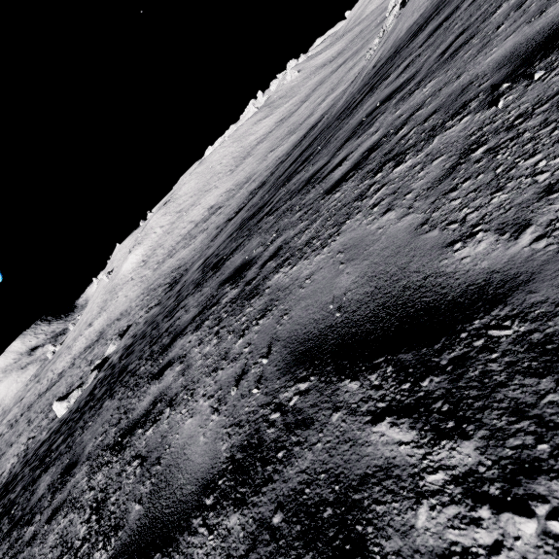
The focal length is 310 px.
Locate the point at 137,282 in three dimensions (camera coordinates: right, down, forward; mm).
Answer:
(-27011, 556, 57984)

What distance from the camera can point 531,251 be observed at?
44.8 inches

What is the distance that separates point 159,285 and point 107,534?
3827cm

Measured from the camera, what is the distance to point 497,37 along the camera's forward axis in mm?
3202

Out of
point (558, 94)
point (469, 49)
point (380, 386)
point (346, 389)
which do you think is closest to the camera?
point (380, 386)

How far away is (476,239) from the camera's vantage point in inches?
54.8

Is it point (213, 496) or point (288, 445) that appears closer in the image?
point (288, 445)

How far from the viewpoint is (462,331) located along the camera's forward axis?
1.12 m

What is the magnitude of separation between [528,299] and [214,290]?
17.4ft

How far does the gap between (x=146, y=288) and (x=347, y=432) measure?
5040 cm

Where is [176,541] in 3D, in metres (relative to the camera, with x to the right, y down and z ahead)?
(-0.52, 1.30, 1.50)

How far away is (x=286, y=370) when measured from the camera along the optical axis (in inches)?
72.3

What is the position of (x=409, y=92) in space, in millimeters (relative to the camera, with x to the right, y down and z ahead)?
(1853, -2670, 4583)

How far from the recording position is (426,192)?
2063 mm

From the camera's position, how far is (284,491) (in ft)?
3.98

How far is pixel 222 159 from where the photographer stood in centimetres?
7237

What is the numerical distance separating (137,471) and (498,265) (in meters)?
2.91

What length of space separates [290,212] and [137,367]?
187 inches

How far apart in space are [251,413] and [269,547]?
746 millimetres

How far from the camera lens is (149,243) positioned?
69.5 metres

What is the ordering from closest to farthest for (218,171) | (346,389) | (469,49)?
(346,389)
(469,49)
(218,171)

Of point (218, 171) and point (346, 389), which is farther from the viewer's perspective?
point (218, 171)

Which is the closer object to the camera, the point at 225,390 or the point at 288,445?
the point at 288,445
